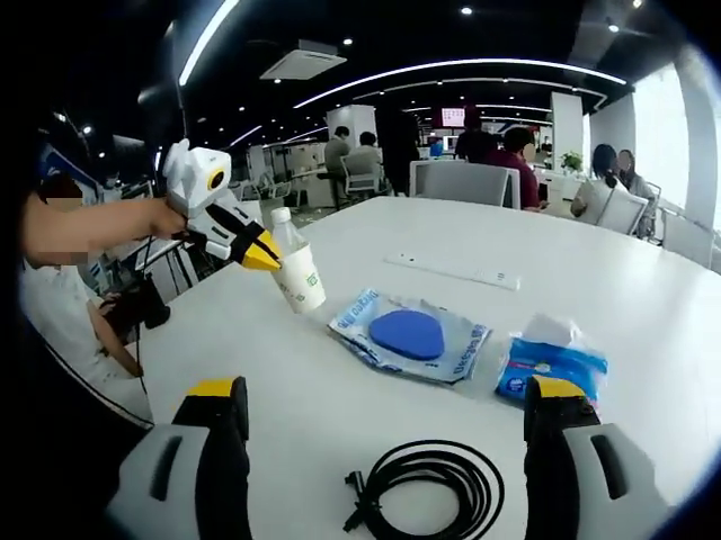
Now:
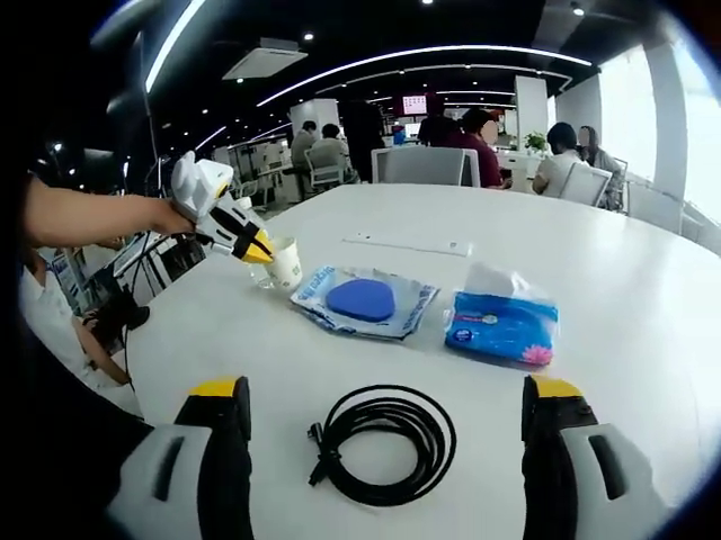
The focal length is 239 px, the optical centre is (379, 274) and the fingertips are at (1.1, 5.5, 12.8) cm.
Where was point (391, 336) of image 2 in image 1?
[441, 380]
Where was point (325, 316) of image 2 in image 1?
[367, 350]
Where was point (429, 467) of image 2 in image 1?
[470, 519]
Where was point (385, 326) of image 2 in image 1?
[434, 368]
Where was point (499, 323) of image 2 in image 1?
[551, 372]
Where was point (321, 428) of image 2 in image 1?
[363, 478]
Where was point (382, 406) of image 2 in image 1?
[430, 459]
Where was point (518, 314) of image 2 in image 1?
[570, 364]
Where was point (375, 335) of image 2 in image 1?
[423, 377]
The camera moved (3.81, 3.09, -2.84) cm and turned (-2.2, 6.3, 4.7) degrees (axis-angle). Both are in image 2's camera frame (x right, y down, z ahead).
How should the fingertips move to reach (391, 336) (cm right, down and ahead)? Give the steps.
In image 1: (441, 380)
Lens distortion: too large to triangulate
Estimated depth ~ 29.2 cm
Right of the camera ~ 1.5 cm
Down from the camera ~ 7.9 cm
From the fingertips = (right, down, depth) - fingertips = (1.5, 7.9, 29.2) - (1.1, 5.5, 12.8) = (0.4, 2.4, 16.4) cm
Between the fingers? no
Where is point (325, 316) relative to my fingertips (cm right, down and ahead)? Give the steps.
In image 1: (367, 350)
Lens distortion: small
With the camera's turn undone = (367, 350) rotated by (2.2, -6.3, -4.7) degrees = (347, 343)
Parallax in y = 343 - 316 = 27 px
Pixels from centre = 343 - 274 = 69 px
Depth = (focal length * move down - pixels from centre * move ahead) / parallax = (239 * 3.09 - 69 * (-2.84)) / 27 = (738.51 - (-195.96)) / 27 = 934.47 / 27 = 34.6 cm
Right of the camera ~ -8.1 cm
Down from the camera ~ 6.3 cm
From the fingertips = (right, down, depth) - fingertips = (-8.1, 6.3, 34.6) - (1.1, 5.5, 12.8) = (-9.2, 0.8, 21.8) cm
Between the fingers? no
